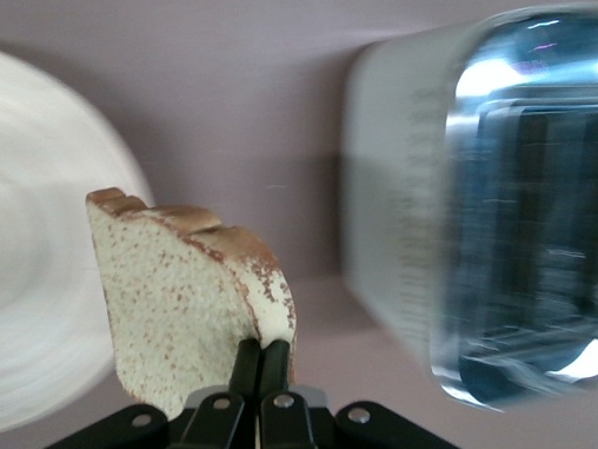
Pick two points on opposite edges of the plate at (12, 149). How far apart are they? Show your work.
True size: about 28.2 cm
Edges: (31, 67), (31, 420)
Size in the image = 420 - 67 = 353 px
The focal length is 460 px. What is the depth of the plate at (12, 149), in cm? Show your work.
Depth = focal length * true size / size in the image = 460 * 28.2 / 353 = 36.7 cm
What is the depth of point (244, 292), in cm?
15.1
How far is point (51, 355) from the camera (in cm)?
37.4
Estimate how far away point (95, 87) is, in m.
0.357
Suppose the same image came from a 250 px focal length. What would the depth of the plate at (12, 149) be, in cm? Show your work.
Depth = focal length * true size / size in the image = 250 * 28.2 / 353 = 20.0 cm
